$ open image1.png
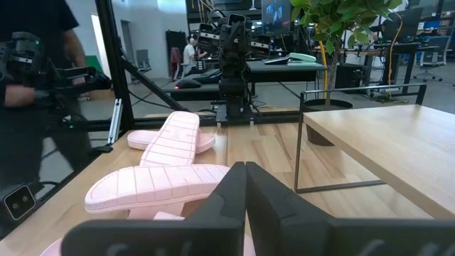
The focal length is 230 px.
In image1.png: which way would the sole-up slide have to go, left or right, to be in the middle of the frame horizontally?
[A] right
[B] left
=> A
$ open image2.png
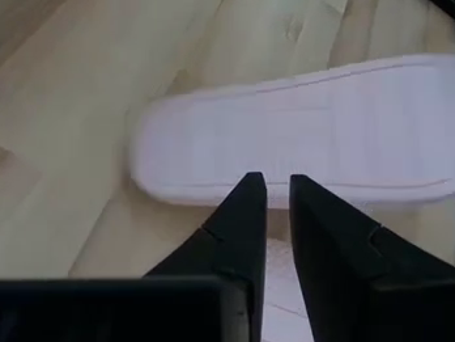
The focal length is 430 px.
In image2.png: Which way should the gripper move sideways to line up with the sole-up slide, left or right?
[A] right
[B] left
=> A
